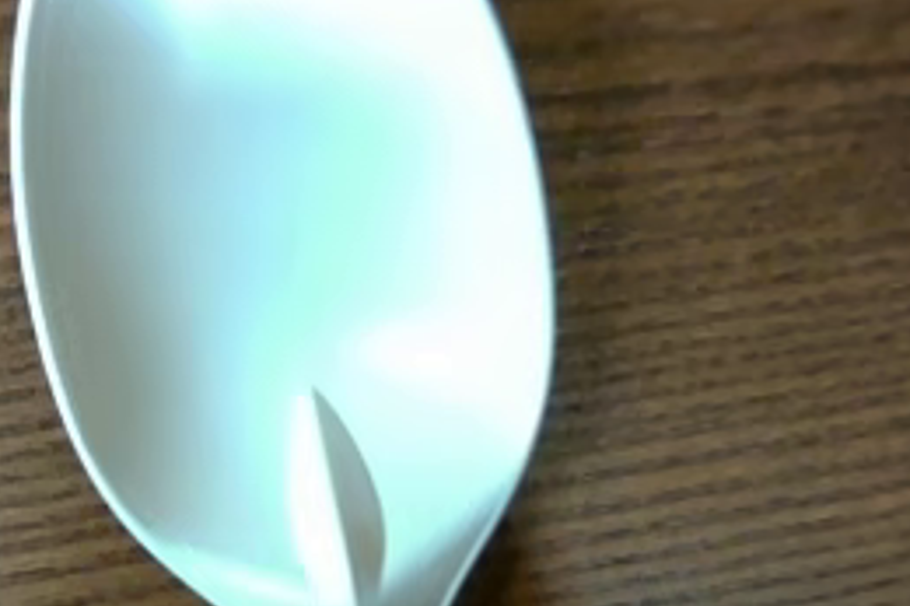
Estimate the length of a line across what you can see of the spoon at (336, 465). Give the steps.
Real size ≈ 3.4 cm
Edge pixels: (85, 465), (523, 465)
Apparent size = 523 − 85 = 438 px
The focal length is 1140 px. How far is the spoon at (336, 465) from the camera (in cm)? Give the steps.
Distance = focal length × real size ÷ apparent size = 1140 × 3.4 ÷ 438 = 8.8 cm
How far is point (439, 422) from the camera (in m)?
0.09
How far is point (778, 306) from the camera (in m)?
0.10
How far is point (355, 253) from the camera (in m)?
0.09
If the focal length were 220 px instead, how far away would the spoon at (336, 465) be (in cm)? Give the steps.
Distance = focal length × real size ÷ apparent size = 220 × 3.4 ÷ 438 = 1.7 cm
